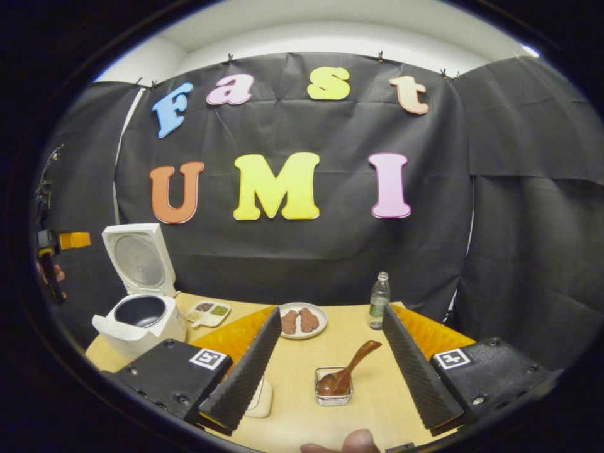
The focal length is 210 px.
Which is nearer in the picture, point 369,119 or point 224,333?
point 224,333

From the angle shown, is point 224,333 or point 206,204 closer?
point 224,333

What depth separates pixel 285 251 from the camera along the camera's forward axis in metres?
0.853

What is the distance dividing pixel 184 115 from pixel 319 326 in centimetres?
124.5

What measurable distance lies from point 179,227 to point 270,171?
0.520 meters

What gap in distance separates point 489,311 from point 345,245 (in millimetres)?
799

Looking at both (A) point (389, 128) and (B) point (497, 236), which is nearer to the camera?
(B) point (497, 236)

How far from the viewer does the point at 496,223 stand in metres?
0.575

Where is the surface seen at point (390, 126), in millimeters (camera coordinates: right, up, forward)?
(396, 541, 776)

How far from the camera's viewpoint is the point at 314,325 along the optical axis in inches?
23.98

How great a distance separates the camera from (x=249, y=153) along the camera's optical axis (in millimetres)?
826

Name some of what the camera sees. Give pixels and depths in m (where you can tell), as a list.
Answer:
- cooker (140, 314)
- small metal chopstick holder (333, 393)
- pale shallow container (259, 397)
- small water bottle (378, 302)
- divided dish (209, 309): 0.686 m
- wooden table (304, 414)

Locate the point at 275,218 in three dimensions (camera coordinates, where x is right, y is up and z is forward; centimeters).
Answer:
(-11.4, 4.1, 85.2)

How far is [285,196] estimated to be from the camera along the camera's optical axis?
2.777ft

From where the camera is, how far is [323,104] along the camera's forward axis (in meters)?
0.785

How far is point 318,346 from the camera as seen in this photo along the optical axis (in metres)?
0.510

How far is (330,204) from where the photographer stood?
0.831 metres

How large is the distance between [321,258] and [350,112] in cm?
78.2
